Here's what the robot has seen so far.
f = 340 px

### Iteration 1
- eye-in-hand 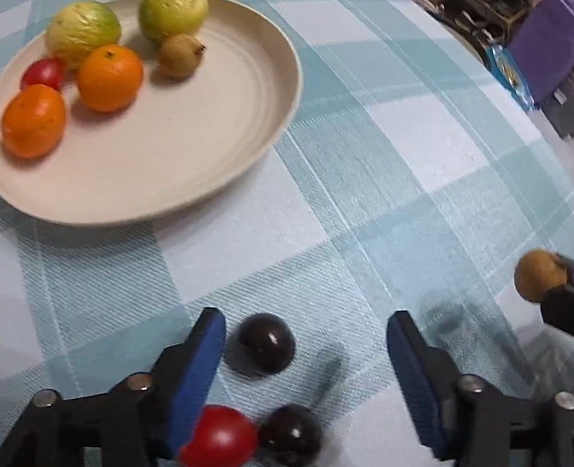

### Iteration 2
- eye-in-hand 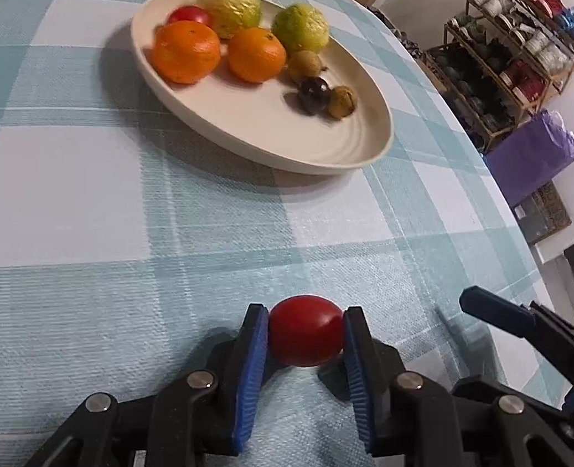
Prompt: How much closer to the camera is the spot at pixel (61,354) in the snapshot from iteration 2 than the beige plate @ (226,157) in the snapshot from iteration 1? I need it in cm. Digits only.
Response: 9.0

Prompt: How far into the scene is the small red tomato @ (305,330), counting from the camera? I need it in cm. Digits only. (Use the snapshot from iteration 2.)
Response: 13.0

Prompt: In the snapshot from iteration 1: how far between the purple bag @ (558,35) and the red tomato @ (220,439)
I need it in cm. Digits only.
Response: 184.7

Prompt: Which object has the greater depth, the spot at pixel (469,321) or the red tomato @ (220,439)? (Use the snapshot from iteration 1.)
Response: spot at pixel (469,321)

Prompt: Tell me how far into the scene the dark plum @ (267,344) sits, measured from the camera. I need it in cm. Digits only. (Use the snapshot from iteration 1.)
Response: 14.5

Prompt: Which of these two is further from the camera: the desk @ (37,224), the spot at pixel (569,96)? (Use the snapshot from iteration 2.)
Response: spot at pixel (569,96)

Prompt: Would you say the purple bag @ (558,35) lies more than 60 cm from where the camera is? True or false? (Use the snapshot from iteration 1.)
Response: True

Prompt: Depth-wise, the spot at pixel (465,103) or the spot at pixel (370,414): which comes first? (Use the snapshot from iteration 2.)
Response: spot at pixel (370,414)

